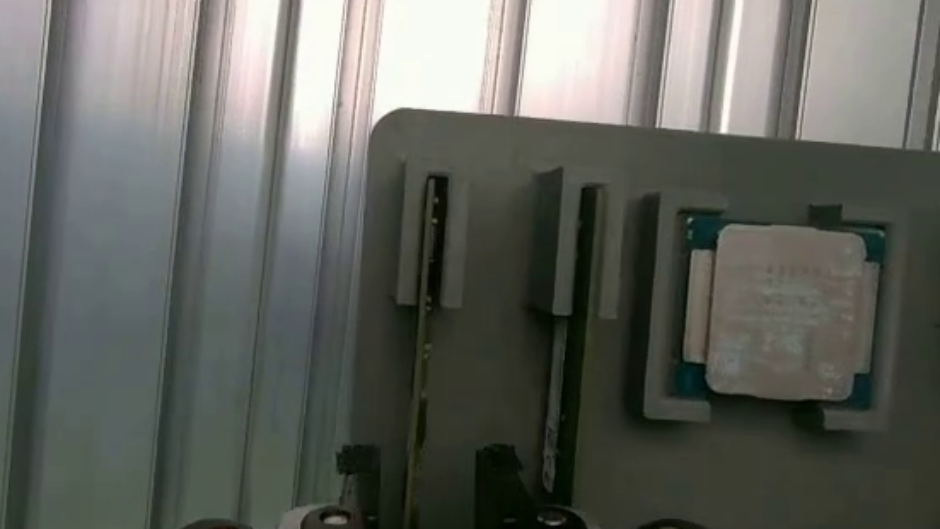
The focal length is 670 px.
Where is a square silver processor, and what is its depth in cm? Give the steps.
Location: (782, 311)
Endpoints: (784, 400), (799, 227)
Size in the image = sqrt((799 - 784)**2 + (400 - 227)**2) = 174 px
Physical size ~ 4.3 cm
Depth = focal length * physical size / size in the image = 670 * 4.3 / 174 = 16.6 cm
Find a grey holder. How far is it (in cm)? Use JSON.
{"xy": [497, 406], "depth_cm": 17.5}
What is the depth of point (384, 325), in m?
0.174
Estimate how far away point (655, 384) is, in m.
0.168
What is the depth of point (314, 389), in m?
0.184
